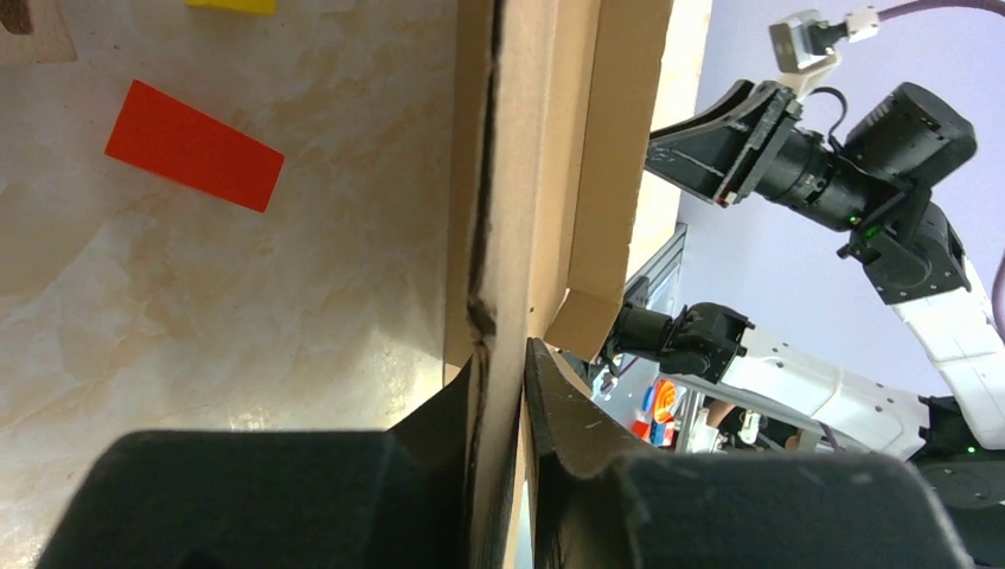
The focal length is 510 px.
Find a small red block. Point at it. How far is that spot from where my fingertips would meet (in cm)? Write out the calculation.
Where the fingertips would meet: pixel (511, 351), depth ≈ 14.9 cm
Small red block: pixel (168, 139), depth ≈ 15.9 cm
Forward = object depth - fingertip depth = 15.9 - 14.9 = 1.0 cm
Right of the fingertips ≈ -10.8 cm
Down from the fingertips ≈ -6.5 cm
Total distance = sqrt(forward^2 + right^2 + down^2) = sqrt(1.0^2 + (-10.8)^2 + (-6.5)^2) = 12.6 cm
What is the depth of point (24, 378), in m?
0.156
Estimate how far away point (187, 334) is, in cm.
19.6
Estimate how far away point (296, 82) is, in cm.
20.7
